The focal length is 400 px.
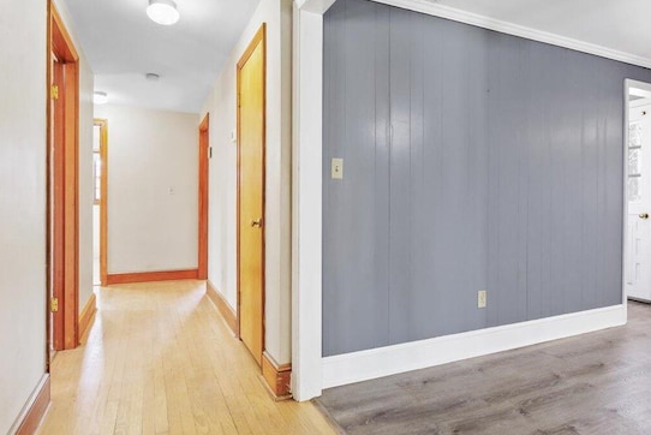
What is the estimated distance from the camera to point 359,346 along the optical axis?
2.39 meters

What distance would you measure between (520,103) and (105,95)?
434 cm

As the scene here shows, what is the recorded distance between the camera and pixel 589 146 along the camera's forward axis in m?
3.34

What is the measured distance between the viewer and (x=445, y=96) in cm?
264

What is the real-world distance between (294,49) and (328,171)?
2.23 ft

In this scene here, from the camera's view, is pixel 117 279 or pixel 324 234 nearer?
pixel 324 234

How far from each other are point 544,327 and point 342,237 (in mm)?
1901

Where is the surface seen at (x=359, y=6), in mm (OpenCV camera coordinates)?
(203, -1256, 2349)

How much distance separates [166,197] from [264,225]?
344cm

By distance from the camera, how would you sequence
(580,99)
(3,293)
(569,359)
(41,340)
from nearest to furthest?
(3,293) → (41,340) → (569,359) → (580,99)

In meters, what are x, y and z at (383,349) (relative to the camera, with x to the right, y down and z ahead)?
(0.35, 0.80, 2.45)

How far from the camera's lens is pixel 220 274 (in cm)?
393

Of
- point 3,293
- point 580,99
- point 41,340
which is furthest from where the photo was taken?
point 580,99

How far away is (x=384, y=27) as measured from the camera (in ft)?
7.95

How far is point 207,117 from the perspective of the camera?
15.5ft

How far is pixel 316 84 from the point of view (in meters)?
2.13

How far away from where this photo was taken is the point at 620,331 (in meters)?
3.36

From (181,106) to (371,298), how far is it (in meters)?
3.96

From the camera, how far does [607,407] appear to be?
2.09m

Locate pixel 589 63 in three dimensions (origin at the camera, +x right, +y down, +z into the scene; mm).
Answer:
(2201, -1291, 3333)

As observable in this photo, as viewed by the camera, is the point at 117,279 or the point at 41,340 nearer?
the point at 41,340

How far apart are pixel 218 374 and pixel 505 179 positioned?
7.75ft

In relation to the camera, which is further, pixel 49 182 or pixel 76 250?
pixel 76 250
